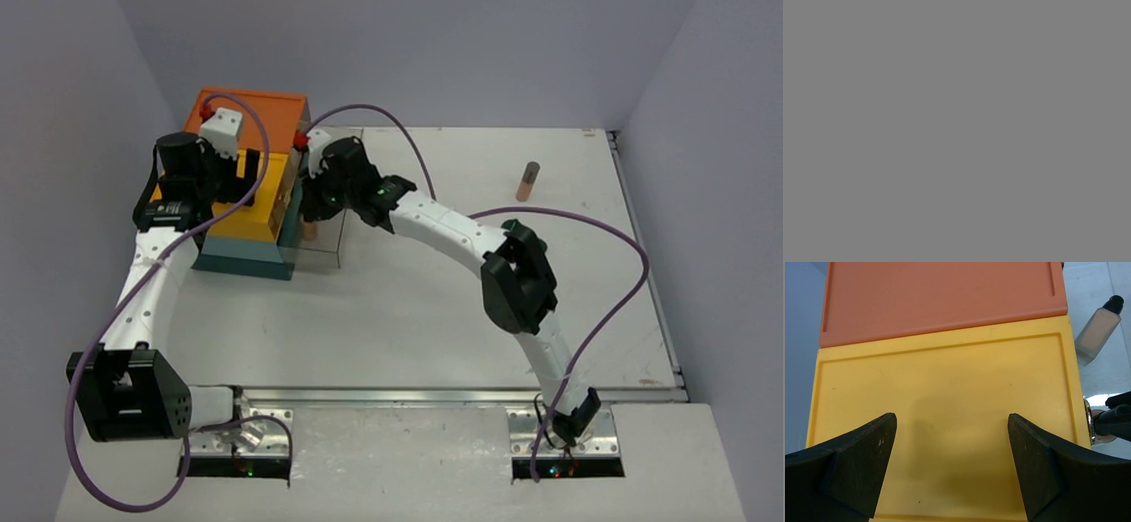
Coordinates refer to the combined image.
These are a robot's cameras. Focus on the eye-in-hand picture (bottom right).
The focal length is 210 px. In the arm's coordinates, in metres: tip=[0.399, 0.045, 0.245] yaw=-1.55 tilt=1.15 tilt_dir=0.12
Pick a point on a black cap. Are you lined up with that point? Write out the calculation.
Black cap: at (1113, 304)
Where the gripper would land if lowered vertically: (957, 421)
Offset right in the image ≈ 0.186 m
Offset up in the image ≈ 0.163 m
Image right, in the arm's axes = (cos(yaw), sin(yaw)) = (cos(-1.55), sin(-1.55)) = (0.021, -1.000)
Image up, in the arm's axes = (-sin(yaw), cos(yaw)) = (1.000, 0.021)
Move = offset right * image right + offset up * image up = 0.186 * (0.021, -1.000) + 0.163 * (1.000, 0.021) = (0.167, -0.183) m
New position = tip + move = (0.399, 0.045) + (0.167, -0.183) = (0.566, -0.138) m
Length of the move = sqrt(0.167^2 + (-0.183)^2) = 0.248 m
Lined up (within 0.02 m)? 0.248 >= 0.02, so no
